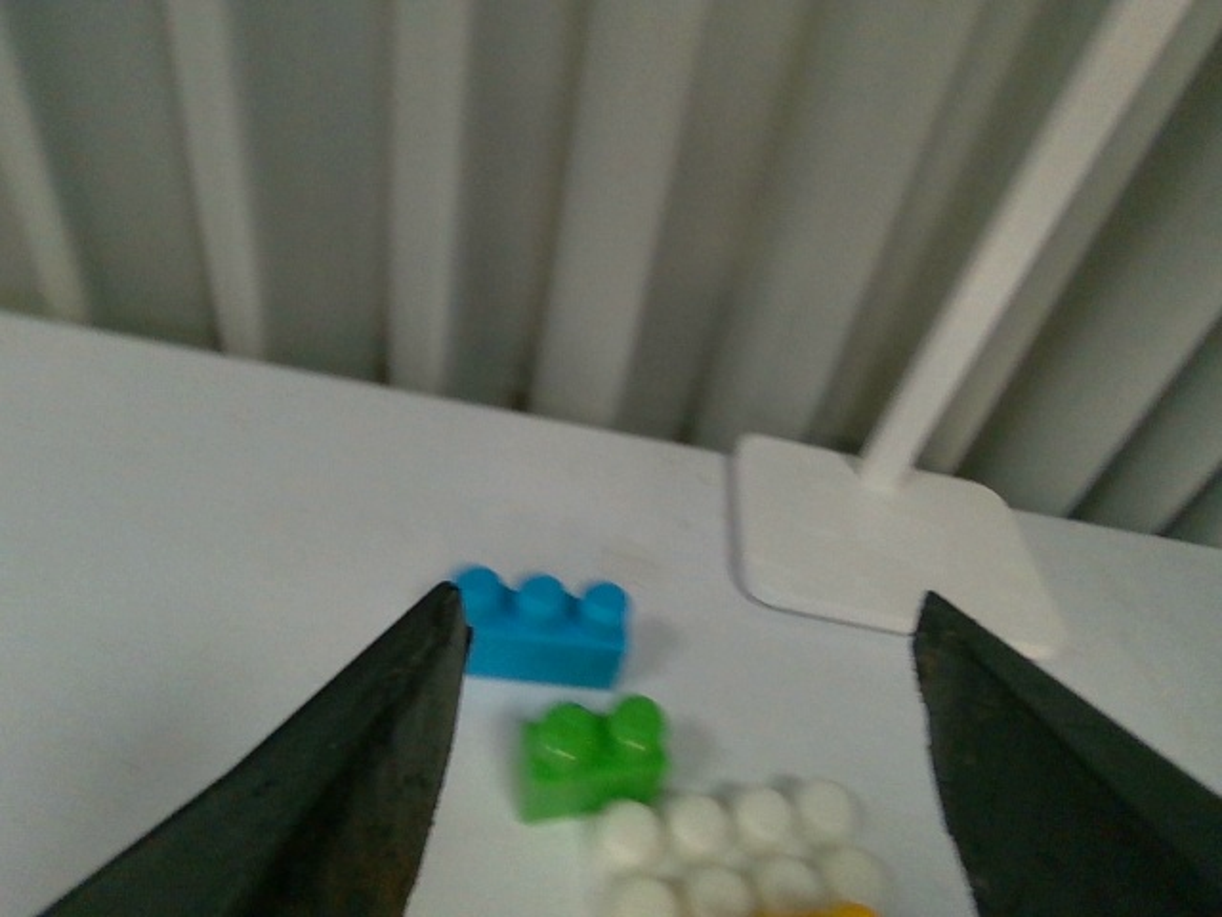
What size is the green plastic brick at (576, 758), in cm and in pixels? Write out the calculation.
Real span ≈ 6.3 cm
Endpoints: (520, 765), (664, 749)
Span in pixels = sqrt((664 - 520)^2 + (765 - 749)^2) = 145 px
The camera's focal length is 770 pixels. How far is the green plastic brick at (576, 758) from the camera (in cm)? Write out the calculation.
Depth = focal length * real span / span in pixels = 770 * 6.3 / 145 = 33.5 cm
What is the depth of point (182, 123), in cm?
50.5
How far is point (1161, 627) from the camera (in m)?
0.568
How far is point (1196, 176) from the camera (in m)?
0.509
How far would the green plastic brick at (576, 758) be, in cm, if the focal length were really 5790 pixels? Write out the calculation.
Depth = focal length * real span / span in pixels = 5790 * 6.3 / 145 = 251.6 cm
